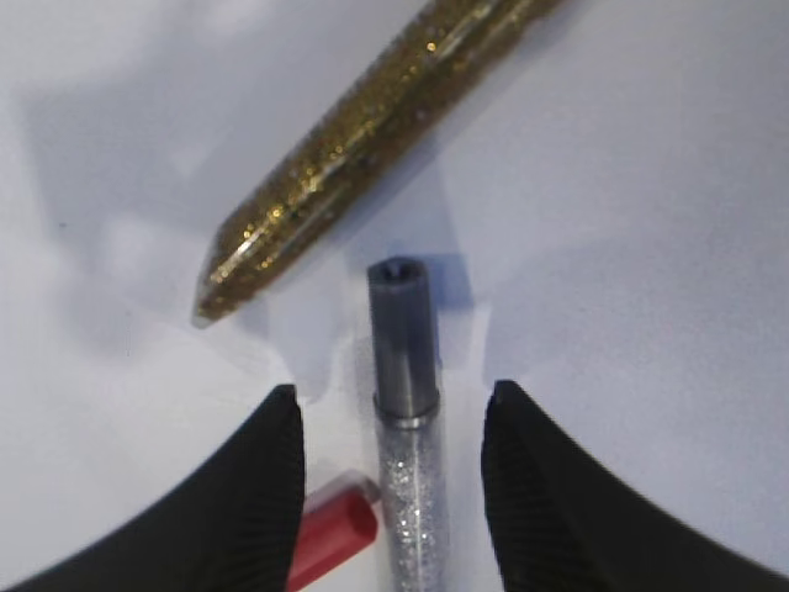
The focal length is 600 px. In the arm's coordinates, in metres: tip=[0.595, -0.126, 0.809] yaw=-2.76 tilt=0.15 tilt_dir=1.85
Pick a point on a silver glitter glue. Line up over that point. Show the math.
Silver glitter glue: at (407, 407)
Spot straight below the gripper: (391, 400)
Offset right in the image: about 0.003 m
Offset up in the image: about 0.001 m
Image right, in the arm's axes = (cos(yaw), sin(yaw)) = (cos(-2.76), sin(-2.76)) = (-0.928, -0.372)
Image up, in the arm's axes = (-sin(yaw), cos(yaw)) = (0.372, -0.928)
Move = offset right * image right + offset up * image up = 0.003 * (-0.928, -0.372) + 0.001 * (0.372, -0.928) = (-0.002, -0.002) m
Target = tip + move = (0.595, -0.126) + (-0.002, -0.002) = (0.593, -0.128) m
Distance to move = sqrt((-0.002)^2 + (-0.002)^2) = 0.003 m
Already lined up (within 0.02 m)? 0.003 < 0.02, so yes
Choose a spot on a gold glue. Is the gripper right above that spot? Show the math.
Gold glue: at (356, 137)
Spot straight below the gripper: (391, 400)
Offset right in the image: about -0.006 m
Offset up in the image: about 0.054 m
Image right, in the arm's axes = (cos(yaw), sin(yaw)) = (cos(-2.76), sin(-2.76)) = (-0.928, -0.372)
Image up, in the arm's axes = (-sin(yaw), cos(yaw)) = (0.372, -0.928)
Move = offset right * image right + offset up * image up = -0.006 * (-0.928, -0.372) + 0.054 * (0.372, -0.928) = (0.026, -0.048) m
Target = tip + move = (0.595, -0.126) + (0.026, -0.048) = (0.621, -0.174) m
Distance to move = sqrt(0.026^2 + (-0.048)^2) = 0.055 m
Lined up (within 0.02 m)? 0.055 >= 0.02, so no
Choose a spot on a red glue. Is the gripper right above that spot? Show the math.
Red glue: at (329, 535)
Spot straight below the gripper: (391, 400)
Offset right in the image: about -0.014 m
Offset up in the image: about -0.040 m
Image right, in the arm's axes = (cos(yaw), sin(yaw)) = (cos(-2.76), sin(-2.76)) = (-0.928, -0.372)
Image up, in the arm's axes = (-sin(yaw), cos(yaw)) = (0.372, -0.928)
Move = offset right * image right + offset up * image up = -0.014 * (-0.928, -0.372) + (-0.040) * (0.372, -0.928) = (-0.002, 0.042) m
Target = tip + move = (0.595, -0.126) + (-0.002, 0.042) = (0.593, -0.084) m
Distance to move = sqrt((-0.002)^2 + 0.042^2) = 0.042 m
Lined up (within 0.02 m)? 0.042 >= 0.02, so no
